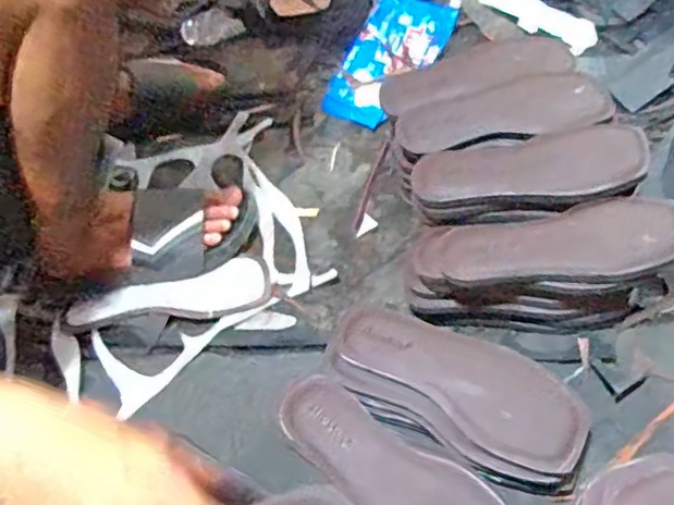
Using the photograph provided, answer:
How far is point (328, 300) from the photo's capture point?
0.745 meters

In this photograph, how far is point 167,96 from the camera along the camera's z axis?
955 mm

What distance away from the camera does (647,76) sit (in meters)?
0.812

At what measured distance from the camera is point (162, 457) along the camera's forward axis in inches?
14.24

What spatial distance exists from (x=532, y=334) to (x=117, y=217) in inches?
18.65

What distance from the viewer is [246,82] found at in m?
0.945

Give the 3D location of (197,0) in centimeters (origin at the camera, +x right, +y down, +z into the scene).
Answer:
(-20.4, -38.2, 103.9)

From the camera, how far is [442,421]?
55.6cm

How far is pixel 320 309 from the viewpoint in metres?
0.744

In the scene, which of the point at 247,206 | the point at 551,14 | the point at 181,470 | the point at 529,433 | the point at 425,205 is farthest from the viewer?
the point at 551,14

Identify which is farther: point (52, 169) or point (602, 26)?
point (602, 26)

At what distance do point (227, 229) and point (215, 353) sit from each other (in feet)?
0.497

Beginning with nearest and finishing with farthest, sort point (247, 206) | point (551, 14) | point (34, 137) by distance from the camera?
point (34, 137), point (247, 206), point (551, 14)

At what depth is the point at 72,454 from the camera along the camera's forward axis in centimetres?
35.8

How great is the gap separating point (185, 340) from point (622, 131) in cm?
52.1

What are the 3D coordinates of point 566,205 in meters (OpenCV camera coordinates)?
(0.231, -0.046, 0.614)

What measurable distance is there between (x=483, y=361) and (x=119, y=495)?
1.058ft

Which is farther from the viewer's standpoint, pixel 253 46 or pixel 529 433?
pixel 253 46

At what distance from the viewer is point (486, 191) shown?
640 millimetres

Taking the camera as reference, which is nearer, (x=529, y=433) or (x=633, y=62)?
(x=529, y=433)

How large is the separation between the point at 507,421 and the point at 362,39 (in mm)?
625

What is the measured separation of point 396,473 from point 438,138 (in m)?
0.362

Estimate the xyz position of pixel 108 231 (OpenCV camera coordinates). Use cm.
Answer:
(-24.7, -2.1, 75.3)
